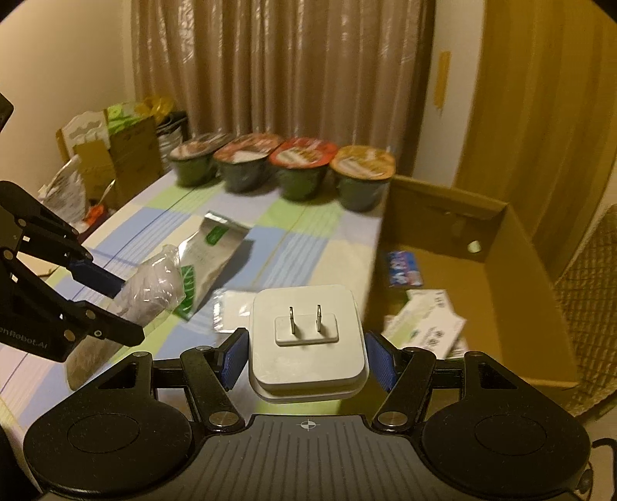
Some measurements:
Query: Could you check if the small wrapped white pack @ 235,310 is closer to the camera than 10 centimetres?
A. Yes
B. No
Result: B
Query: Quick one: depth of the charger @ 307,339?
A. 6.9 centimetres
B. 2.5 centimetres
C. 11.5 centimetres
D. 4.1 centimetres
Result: C
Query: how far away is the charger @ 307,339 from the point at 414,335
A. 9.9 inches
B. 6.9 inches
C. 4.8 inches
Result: B
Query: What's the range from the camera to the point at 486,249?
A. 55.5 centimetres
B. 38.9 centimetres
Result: B
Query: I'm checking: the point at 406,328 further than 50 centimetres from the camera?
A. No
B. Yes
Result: A
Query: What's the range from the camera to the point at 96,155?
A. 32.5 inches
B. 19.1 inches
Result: A
